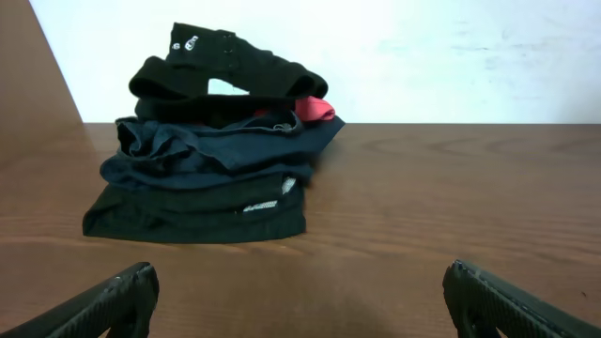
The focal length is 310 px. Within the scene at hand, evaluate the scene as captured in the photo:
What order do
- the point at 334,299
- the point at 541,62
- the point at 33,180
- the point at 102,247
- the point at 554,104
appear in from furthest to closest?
the point at 554,104 > the point at 541,62 > the point at 33,180 > the point at 102,247 > the point at 334,299

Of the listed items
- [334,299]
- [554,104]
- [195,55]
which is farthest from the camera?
[554,104]

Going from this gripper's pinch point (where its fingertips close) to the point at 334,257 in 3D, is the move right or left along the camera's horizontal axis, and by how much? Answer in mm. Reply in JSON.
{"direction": "right", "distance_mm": 34}

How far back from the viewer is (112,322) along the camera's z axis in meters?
0.07

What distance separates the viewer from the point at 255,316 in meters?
0.26

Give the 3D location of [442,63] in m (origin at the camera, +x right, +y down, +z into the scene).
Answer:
(0.246, -0.187, 0.535)

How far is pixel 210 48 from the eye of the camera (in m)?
0.42

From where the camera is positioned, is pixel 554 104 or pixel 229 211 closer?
pixel 229 211

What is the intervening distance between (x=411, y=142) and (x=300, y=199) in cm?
26.2

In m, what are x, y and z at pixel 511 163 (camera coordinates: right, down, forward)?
(0.319, -0.009, 0.464)

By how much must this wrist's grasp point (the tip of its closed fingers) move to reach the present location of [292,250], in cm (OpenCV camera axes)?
(-1.1, 5.3, 23.3)

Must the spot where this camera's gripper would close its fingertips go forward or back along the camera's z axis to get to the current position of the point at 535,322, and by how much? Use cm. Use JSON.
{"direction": "back", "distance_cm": 3.5}

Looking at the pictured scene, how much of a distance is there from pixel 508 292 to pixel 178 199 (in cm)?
34.1

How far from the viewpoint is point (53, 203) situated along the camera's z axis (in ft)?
1.36

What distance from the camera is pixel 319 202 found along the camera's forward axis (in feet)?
1.30

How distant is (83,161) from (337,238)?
0.46m

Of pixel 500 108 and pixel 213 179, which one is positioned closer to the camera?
pixel 213 179

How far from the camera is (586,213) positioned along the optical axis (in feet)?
1.19

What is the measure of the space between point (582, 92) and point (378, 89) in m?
0.36

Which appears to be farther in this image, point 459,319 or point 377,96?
point 377,96

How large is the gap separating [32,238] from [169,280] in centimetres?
19.8

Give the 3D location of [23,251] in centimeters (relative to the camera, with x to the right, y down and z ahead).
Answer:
(-31.5, 9.2, 34.1)

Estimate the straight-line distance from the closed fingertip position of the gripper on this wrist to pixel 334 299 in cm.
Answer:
20.2

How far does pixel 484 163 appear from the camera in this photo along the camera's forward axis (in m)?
0.47

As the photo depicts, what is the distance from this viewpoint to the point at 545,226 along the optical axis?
1.133 feet

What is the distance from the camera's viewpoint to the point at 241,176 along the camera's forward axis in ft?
1.16

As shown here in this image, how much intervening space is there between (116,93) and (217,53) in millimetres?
328
